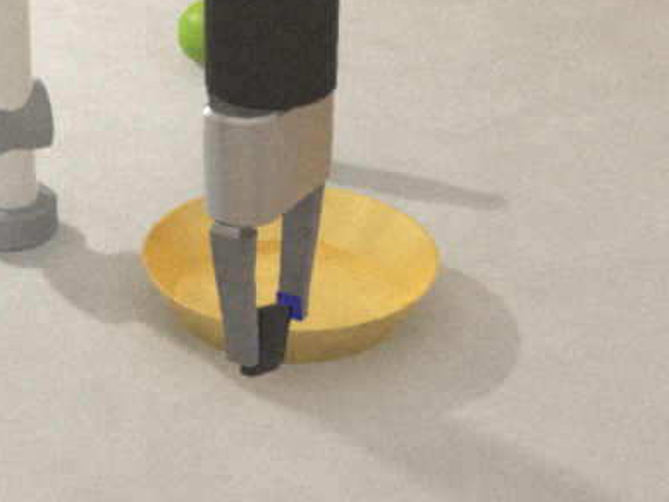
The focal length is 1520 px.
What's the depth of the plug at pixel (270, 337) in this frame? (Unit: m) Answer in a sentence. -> In this image, the depth of the plug at pixel (270, 337) is roughly 0.81 m.
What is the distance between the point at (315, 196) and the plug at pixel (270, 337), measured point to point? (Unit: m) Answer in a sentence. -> A straight line from the point at (315, 196) to the plug at pixel (270, 337) would be 0.08 m long.
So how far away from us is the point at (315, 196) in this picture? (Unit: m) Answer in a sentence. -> The point at (315, 196) has a depth from the camera of 0.81 m.
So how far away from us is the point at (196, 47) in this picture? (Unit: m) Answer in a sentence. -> The depth of the point at (196, 47) is 1.64 m.
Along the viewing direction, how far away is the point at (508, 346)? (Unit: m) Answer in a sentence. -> From where the picture was taken, the point at (508, 346) is about 1.20 m away.
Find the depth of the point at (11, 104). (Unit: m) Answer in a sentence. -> Relative to the camera, the point at (11, 104) sits at a depth of 1.24 m.
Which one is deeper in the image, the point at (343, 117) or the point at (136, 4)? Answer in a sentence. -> Seen from the camera, of the point at (136, 4) and the point at (343, 117) the further one is the point at (136, 4).
